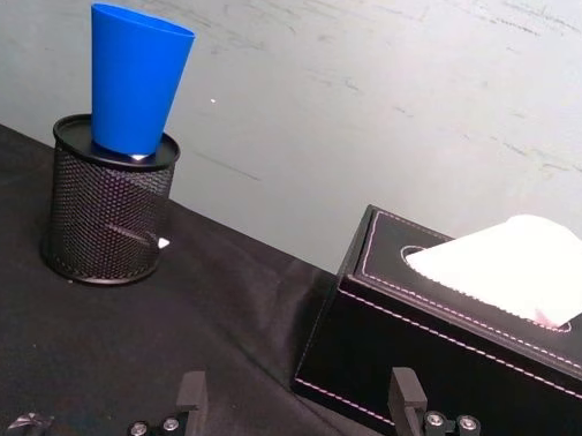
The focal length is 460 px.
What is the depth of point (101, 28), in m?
0.257
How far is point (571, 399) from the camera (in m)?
0.224
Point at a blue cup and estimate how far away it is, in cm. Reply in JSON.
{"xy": [140, 50], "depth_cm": 25.8}
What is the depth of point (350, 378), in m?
0.268
